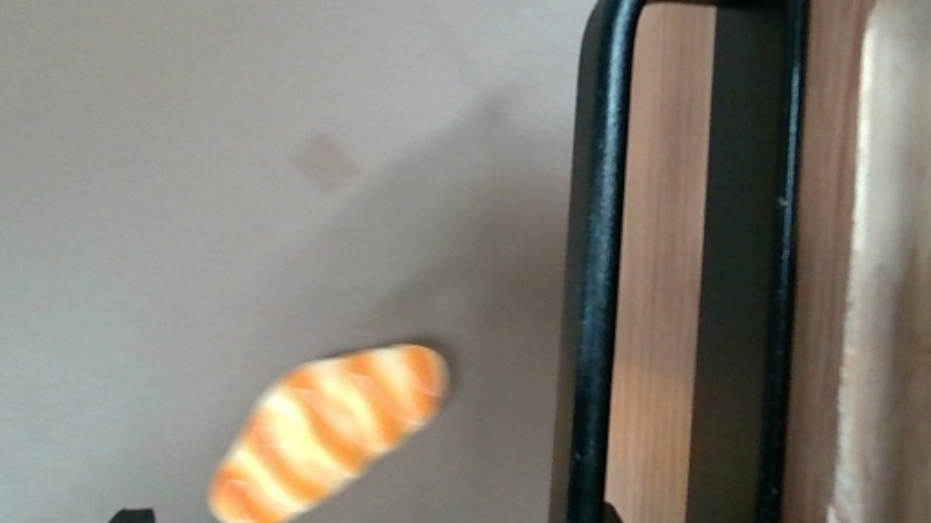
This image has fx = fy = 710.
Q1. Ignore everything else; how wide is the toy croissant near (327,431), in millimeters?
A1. The real-world width of the toy croissant near (327,431) is close to 67 mm.

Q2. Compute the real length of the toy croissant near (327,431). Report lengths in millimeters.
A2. The real-world length of the toy croissant near (327,431) comes to approximately 148 mm.

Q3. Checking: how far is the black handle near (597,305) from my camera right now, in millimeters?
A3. From the lens, the black handle near (597,305) is about 126 mm away.

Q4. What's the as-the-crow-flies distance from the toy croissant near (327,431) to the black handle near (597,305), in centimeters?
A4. A string stretched from the toy croissant near (327,431) to the black handle near (597,305) would measure 27.7 cm.

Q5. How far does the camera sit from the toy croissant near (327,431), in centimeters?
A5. The toy croissant near (327,431) lies at roughly 37.8 cm from the camera.

